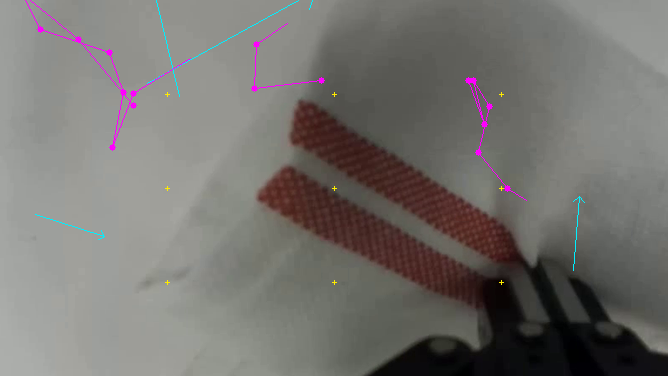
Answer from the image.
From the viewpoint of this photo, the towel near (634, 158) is 0.142 m away.
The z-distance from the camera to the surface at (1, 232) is 0.200 m.
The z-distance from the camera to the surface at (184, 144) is 0.178 m.
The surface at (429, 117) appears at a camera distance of 0.155 m.
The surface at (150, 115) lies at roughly 0.178 m from the camera.
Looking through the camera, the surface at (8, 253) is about 0.201 m away.
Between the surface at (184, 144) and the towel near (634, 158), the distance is 0.118 m.
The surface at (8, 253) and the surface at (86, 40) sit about 0.071 m from each other.
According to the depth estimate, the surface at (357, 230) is 0.165 m from the camera.
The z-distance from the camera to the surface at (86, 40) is 0.177 m.
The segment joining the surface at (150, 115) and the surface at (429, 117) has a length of 0.076 m.
